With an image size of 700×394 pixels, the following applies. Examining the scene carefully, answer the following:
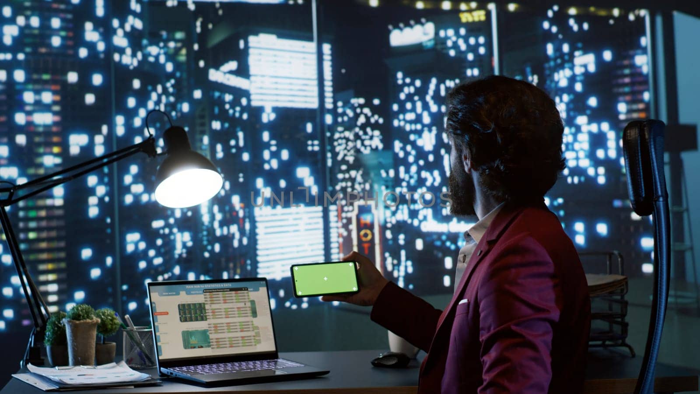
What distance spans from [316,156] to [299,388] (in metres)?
2.20

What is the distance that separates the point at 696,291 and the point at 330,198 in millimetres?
2208

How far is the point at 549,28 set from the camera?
3.87 m

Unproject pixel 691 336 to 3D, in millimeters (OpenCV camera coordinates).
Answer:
(1963, 805, 3688)

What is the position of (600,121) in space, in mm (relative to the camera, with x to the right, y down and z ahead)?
(1492, -447, 3816)

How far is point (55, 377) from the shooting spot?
159 cm

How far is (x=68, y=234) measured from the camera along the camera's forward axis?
334cm

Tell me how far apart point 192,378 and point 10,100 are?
2.37m

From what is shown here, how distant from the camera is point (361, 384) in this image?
1571 millimetres

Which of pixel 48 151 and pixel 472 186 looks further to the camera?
pixel 48 151

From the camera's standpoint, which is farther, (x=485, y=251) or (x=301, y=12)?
(x=301, y=12)

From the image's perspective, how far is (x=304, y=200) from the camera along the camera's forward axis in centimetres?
357

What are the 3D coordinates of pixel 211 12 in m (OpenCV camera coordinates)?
(-0.78, -1.03, 3.58)

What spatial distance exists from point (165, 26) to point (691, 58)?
3.07 meters

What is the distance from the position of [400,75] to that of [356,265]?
227 centimetres

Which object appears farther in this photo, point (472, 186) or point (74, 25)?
point (74, 25)

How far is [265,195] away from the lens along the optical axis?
3.54m

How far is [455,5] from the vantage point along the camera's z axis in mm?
3820

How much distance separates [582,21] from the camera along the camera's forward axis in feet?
12.8

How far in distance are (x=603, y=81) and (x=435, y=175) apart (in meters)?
1.19

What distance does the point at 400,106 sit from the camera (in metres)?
3.70
